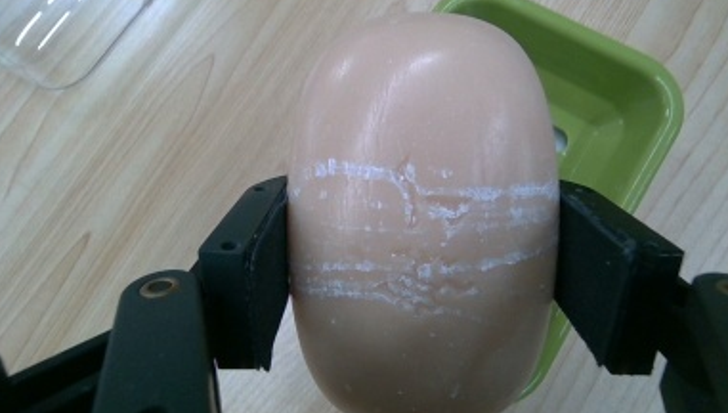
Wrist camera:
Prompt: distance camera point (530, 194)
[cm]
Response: roughly 7.4 cm

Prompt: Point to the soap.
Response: (423, 209)

